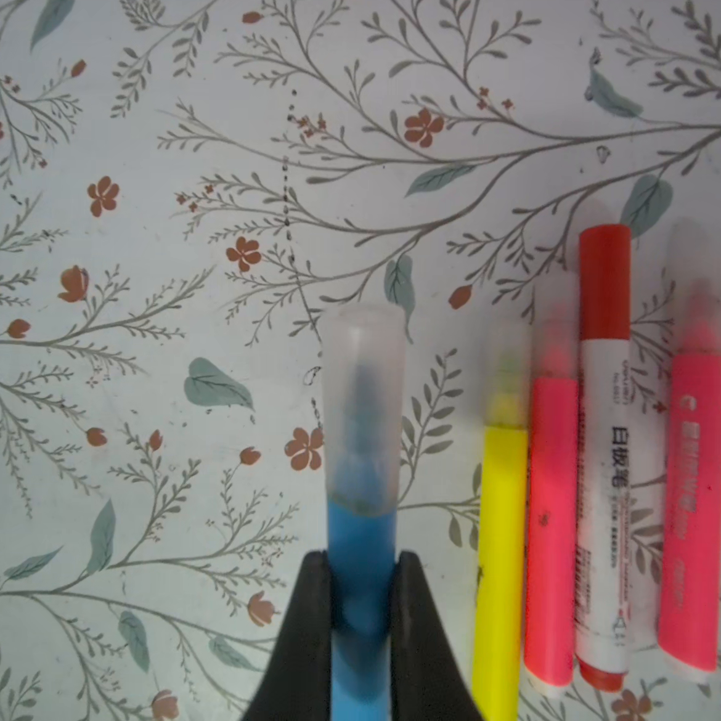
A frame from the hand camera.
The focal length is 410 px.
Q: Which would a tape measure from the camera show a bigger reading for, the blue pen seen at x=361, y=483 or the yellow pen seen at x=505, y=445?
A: the yellow pen
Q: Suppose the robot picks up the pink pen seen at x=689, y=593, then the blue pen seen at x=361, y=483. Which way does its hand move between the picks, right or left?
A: left
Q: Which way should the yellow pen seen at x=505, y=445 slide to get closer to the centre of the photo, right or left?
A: left
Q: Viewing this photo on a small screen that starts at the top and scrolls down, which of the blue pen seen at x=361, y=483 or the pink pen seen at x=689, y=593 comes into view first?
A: the blue pen
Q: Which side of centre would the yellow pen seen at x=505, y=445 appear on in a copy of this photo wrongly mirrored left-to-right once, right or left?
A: left
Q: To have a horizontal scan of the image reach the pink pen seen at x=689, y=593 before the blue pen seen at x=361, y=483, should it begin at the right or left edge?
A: right
